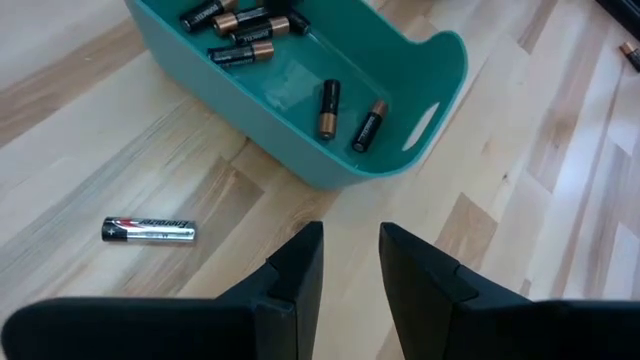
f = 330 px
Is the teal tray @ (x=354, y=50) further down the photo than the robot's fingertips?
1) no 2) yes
1) no
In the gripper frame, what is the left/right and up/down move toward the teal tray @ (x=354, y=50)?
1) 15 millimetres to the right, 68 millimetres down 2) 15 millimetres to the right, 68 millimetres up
2) 15 millimetres to the right, 68 millimetres up
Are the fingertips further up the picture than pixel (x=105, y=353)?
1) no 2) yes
2) yes
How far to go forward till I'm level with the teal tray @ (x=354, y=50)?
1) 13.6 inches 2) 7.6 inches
2) 7.6 inches
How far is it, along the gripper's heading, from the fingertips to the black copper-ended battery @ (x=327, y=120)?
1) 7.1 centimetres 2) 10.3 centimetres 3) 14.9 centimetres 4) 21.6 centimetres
3) 14.9 centimetres
